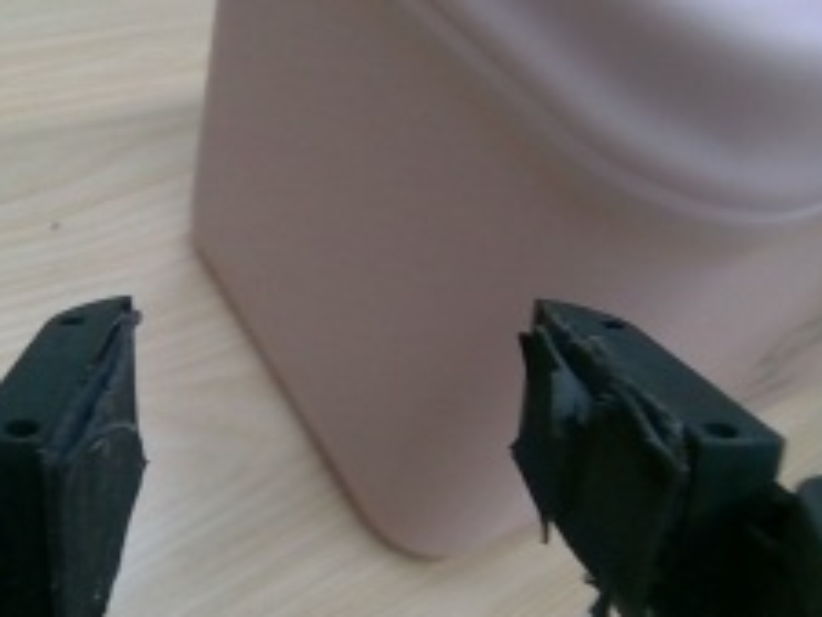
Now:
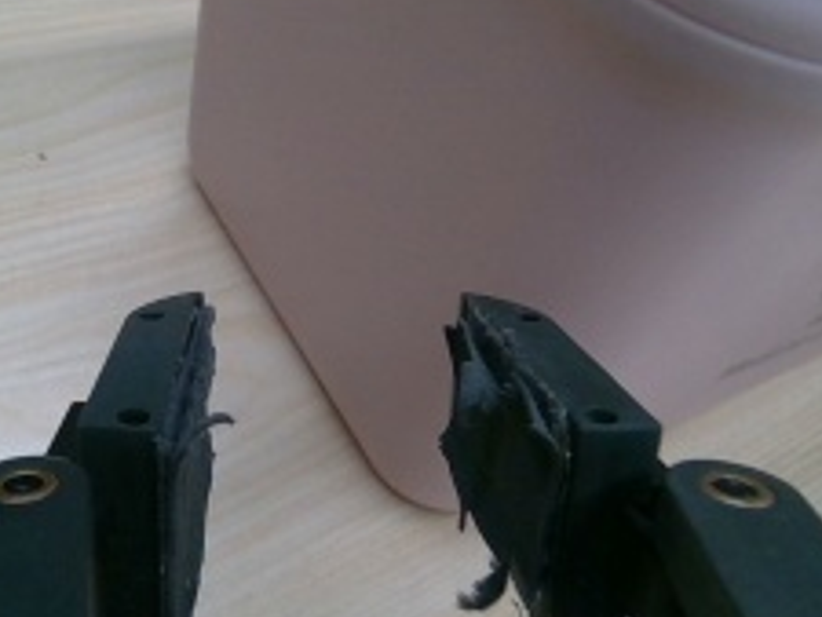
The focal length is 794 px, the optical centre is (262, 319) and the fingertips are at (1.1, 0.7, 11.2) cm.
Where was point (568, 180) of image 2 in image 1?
[538, 269]
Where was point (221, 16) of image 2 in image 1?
[224, 107]
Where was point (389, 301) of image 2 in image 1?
[379, 367]
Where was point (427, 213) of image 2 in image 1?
[414, 291]
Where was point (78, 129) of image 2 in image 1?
[88, 199]
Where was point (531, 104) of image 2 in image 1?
[506, 202]
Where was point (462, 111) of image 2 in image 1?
[446, 204]
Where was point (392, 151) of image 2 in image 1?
[383, 235]
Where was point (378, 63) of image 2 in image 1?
[370, 157]
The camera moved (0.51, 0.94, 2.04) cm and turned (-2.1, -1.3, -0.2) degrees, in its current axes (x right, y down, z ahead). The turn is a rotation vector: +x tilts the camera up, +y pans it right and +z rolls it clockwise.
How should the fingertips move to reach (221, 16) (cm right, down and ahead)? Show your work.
In image 1: (224, 107)
Lens distortion: small
Corrected for the turn = (224, 107) rotated by (2.1, 1.3, 0.2) degrees = (243, 76)
Shift in y = 76 - 16 = 60 px
Pixels from centre = 76 - 319 = -243 px
Depth = (focal length · move down - pixels from centre · move ahead) / shift = (794 · 0.94 - (-243) · 2.04) / 60 = (746.36 - (-495.72)) / 60 = 1242.08 / 60 = 20.7 cm
Right of the camera = (x - centre x) · depth / focal length = (221 - 262) · 20.7 / 794 = -1.1 cm
Down from the camera = (y - centre y) · depth / focal length = (16 - 319) · 20.7 / 794 = -7.9 cm
Offset = (right, down, depth) - fingertips = (-1.1, -7.9, 20.7) - (1.1, 0.7, 11.2) = (-2.2, -8.6, 9.5) cm
Would the fingertips close on that exact spot? no
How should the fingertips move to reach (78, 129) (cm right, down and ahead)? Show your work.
In image 1: (88, 199)
Lens distortion: small
Corrected for the turn = (88, 199) rotated by (2.1, 1.3, 0.2) degrees = (106, 169)
Shift in y = 169 - 129 = 40 px
Pixels from centre = 169 - 319 = -150 px
Depth = (focal length · move down - pixels from centre · move ahead) / shift = (794 · 0.94 - (-150) · 2.04) / 40 = (746.36 - (-306)) / 40 = 1052.36 / 40 = 26.3 cm
Right of the camera = (x - centre x) · depth / focal length = (78 - 262) · 26.3 / 794 = -6.1 cm
Down from the camera = (y - centre y) · depth / focal length = (129 - 319) · 26.3 / 794 = -6.3 cm
Offset = (right, down, depth) - fingertips = (-6.1, -6.3, 26.3) - (1.1, 0.7, 11.2) = (-7.2, -7.0, 15.1) cm
Would the fingertips close on that exact spot? no
